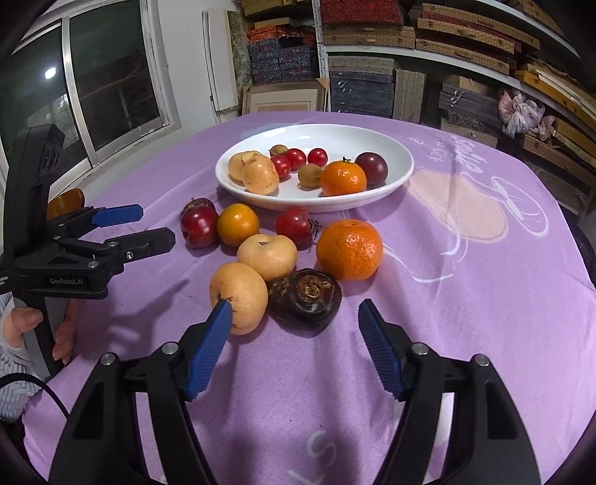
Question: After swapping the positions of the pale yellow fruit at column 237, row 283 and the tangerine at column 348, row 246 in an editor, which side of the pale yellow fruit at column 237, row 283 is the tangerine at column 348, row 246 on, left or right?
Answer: left

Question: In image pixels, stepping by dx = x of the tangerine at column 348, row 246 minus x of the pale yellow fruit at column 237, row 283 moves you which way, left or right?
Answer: right

